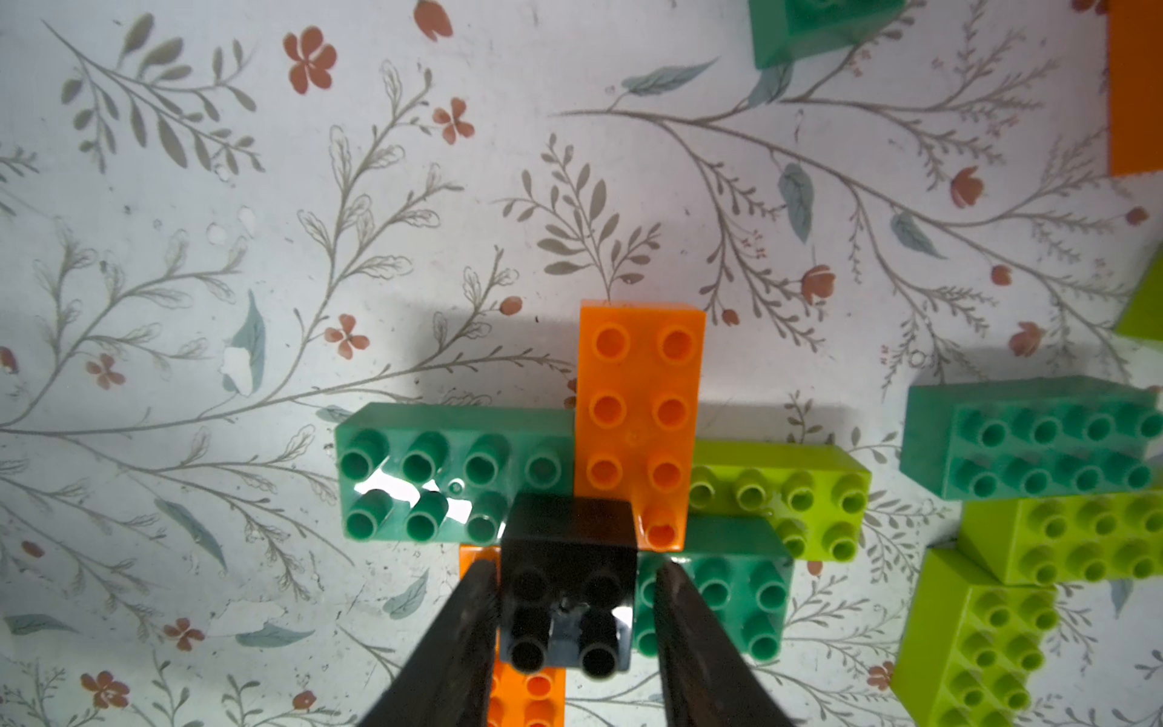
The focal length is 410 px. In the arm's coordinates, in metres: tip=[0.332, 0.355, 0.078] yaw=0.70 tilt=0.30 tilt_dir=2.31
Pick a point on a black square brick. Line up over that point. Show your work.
Black square brick: at (570, 604)
Where the gripper would land: (579, 588)
Offset right in the image ≈ -0.002 m
Offset up in the image ≈ -0.001 m
Image right, in the arm's axes = (cos(yaw), sin(yaw)) = (cos(0.70), sin(0.70)) = (0.765, 0.644)
Image up, in the arm's axes = (-sin(yaw), cos(yaw)) = (-0.644, 0.765)
Move = offset right × image right + offset up × image up = -0.002 × (0.765, 0.644) + (-0.001) × (-0.644, 0.765) = (-0.001, -0.002) m
New position = tip + move = (0.332, 0.355) + (-0.001, -0.002) = (0.331, 0.353) m
Length of the move = √((-0.001)² + (-0.002)²) = 0.002 m
Lined up to begin with (within 0.02 m)? 0.002 < 0.02, so yes
